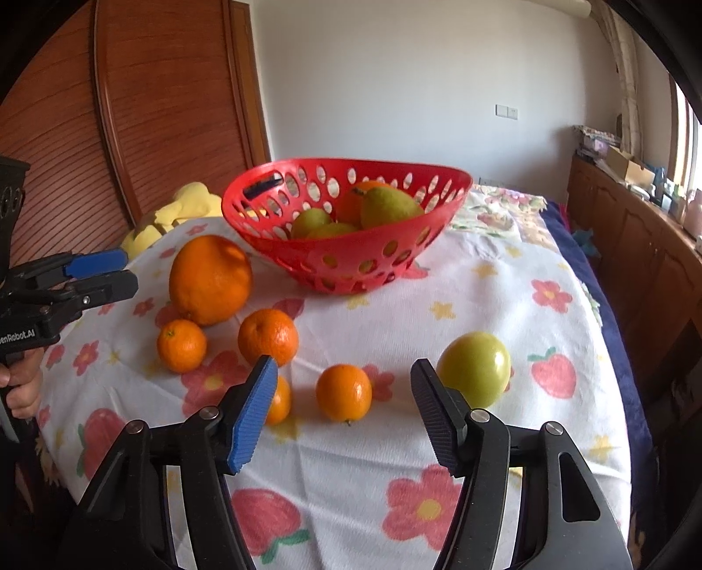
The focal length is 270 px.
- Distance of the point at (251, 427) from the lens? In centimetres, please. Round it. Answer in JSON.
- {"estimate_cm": 8}
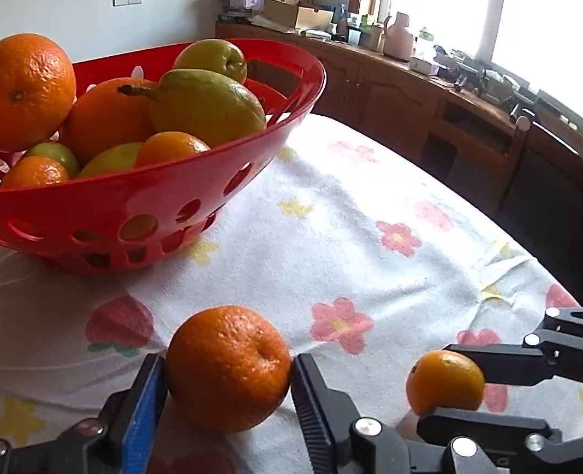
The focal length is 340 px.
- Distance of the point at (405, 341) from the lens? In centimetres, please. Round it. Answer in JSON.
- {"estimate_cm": 16}
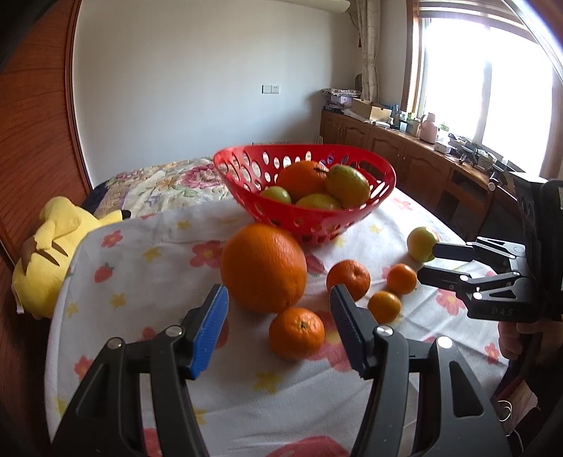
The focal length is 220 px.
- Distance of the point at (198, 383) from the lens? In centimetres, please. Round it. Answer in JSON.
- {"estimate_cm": 14}
